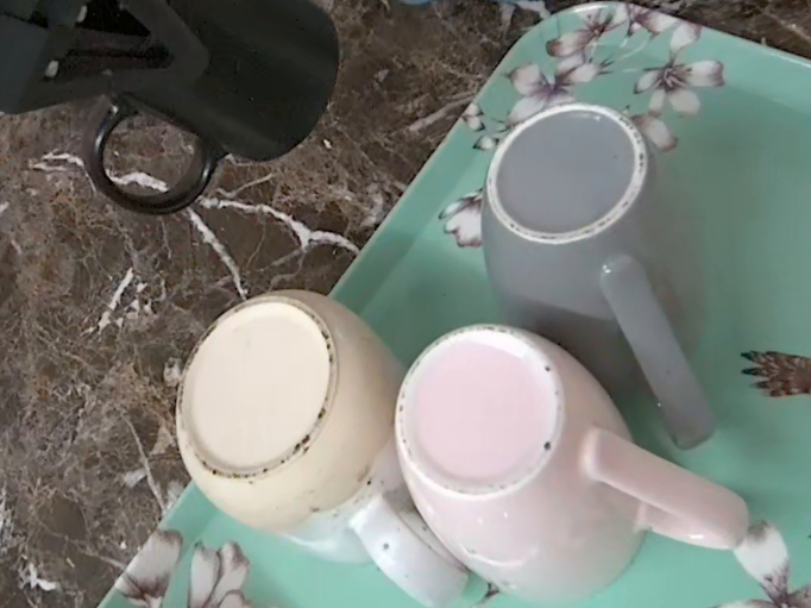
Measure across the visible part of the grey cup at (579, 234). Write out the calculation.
True size ≈ 10.2 cm
Edges: (529, 119), (647, 388)
Apparent size = √((647 - 529)² + (388 - 119)²) = 294 px
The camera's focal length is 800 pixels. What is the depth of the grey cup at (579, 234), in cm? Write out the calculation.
Depth = focal length × true size / apparent size = 800 × 10.2 / 294 = 27.8 cm
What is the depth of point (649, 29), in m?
0.383
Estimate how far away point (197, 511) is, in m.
0.388
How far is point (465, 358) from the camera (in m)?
0.254
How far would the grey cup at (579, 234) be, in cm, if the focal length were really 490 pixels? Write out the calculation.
Depth = focal length × true size / apparent size = 490 × 10.2 / 294 = 17.0 cm
